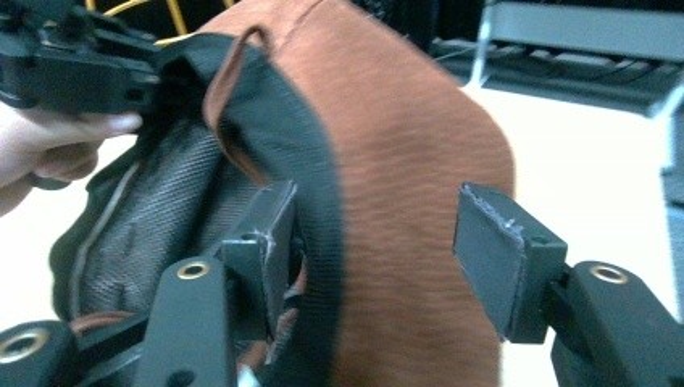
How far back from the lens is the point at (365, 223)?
14.4 centimeters
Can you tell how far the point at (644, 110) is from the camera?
149.9 centimeters
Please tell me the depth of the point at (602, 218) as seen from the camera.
33.3 centimeters
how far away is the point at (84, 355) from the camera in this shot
5.9 centimeters
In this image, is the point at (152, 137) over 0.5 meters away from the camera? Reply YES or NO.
NO
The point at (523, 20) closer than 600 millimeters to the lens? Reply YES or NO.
NO
